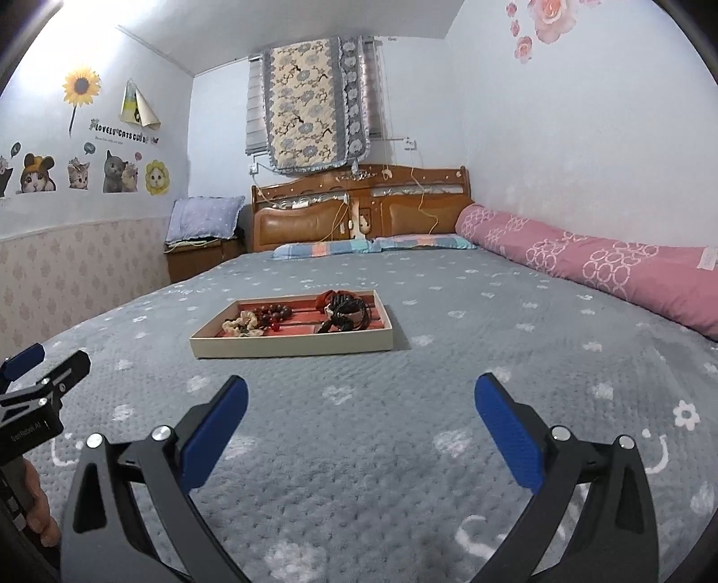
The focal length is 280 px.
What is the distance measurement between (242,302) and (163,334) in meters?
0.206

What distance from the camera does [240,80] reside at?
1.876 meters

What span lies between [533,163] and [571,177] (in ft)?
1.033

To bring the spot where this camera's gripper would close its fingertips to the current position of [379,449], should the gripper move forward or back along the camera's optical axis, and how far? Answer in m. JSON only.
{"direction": "forward", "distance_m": 0.085}

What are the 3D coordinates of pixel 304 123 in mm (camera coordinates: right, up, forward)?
(-449, 1396, 1925)

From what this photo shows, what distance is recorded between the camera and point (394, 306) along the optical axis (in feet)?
2.035

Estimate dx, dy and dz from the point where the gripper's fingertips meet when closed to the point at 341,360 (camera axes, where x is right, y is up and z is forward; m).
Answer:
(-0.027, -0.057, 0.257)

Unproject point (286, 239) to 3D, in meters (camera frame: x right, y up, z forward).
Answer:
(-0.562, 0.423, 2.034)

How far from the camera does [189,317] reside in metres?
0.600

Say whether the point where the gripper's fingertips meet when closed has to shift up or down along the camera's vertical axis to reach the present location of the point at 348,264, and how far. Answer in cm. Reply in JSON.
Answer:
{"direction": "up", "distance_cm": 17.6}

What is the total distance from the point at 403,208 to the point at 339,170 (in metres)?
0.606

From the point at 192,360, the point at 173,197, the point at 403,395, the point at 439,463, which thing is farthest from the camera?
the point at 173,197

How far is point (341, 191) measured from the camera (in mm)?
2101

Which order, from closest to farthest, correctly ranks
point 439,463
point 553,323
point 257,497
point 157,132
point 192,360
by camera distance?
point 257,497
point 439,463
point 192,360
point 553,323
point 157,132

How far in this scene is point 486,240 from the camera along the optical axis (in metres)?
1.441

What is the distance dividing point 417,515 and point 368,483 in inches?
1.88

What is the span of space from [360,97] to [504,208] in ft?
4.686

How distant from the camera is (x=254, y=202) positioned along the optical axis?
6.925 ft

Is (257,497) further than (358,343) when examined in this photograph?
No

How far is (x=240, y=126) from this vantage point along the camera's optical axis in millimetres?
2006

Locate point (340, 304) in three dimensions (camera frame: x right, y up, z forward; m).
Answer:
(-0.034, -0.017, 0.502)

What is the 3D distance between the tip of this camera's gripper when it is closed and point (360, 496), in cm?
11.5

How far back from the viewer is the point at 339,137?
6.379 ft

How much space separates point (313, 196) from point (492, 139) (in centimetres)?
143.7

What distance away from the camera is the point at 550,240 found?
919 mm

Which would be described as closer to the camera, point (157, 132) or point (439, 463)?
point (439, 463)

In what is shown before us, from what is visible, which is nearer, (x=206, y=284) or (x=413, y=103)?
(x=206, y=284)
